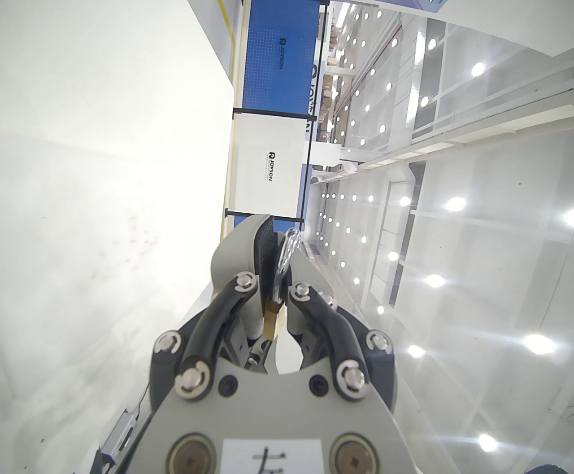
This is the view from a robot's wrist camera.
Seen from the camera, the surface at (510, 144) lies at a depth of 4.9 m.
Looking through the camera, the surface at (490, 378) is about 5.1 m away.
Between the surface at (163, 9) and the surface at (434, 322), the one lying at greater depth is the surface at (434, 322).
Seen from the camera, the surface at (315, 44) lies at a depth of 2.7 m.
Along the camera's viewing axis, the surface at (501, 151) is 5.2 m out.
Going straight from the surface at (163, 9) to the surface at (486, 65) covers 8.6 m.
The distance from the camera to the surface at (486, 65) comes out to 5.0 m.
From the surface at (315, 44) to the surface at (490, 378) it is 8.4 m.
